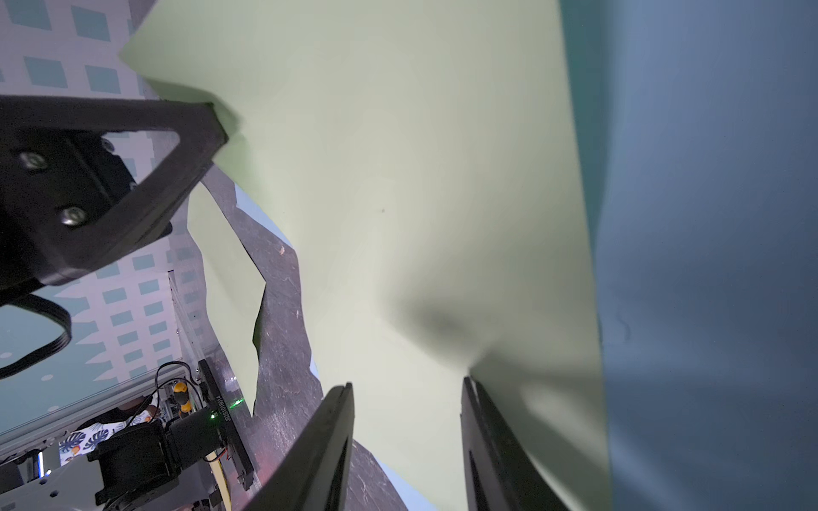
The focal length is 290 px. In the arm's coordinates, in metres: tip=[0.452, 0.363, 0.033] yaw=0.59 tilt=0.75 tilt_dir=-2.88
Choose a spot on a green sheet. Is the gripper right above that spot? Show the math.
Green sheet: pixel (393, 110)
Where the gripper would land: (435, 382)
Gap right in the picture ≈ -0.008 m
Gap up in the picture ≈ 0.087 m
Picture right, in the arm's axes = (cos(yaw), sin(yaw)) = (cos(0.59), sin(0.59)) = (0.831, 0.556)
Picture up, in the arm's axes = (-sin(yaw), cos(yaw)) = (-0.556, 0.831)
Move = gap right × picture right + gap up × picture up = -0.008 × (0.831, 0.556) + 0.087 × (-0.556, 0.831) = (-0.055, 0.068) m
New position = tip + move = (0.452, 0.363) + (-0.055, 0.068) = (0.397, 0.431) m
Distance to move = √((-0.055)² + 0.068²) = 0.087 m
Lined up (within 0.02 m)? 0.087 ≥ 0.02, so no
